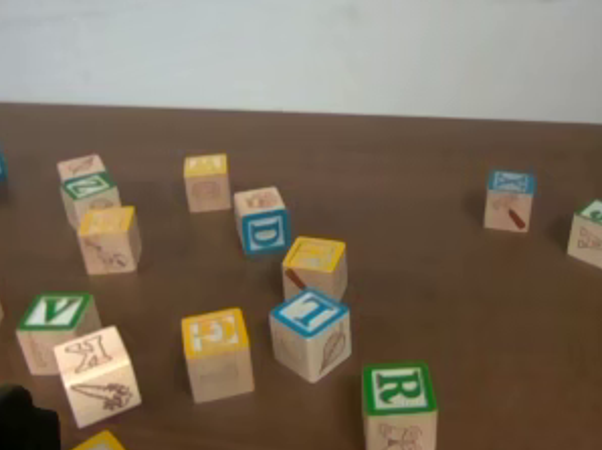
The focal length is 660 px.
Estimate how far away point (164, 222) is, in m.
0.473
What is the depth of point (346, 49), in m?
0.616
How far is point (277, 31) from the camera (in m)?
0.615
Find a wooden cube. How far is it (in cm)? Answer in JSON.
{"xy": [396, 382], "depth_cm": 29.5}
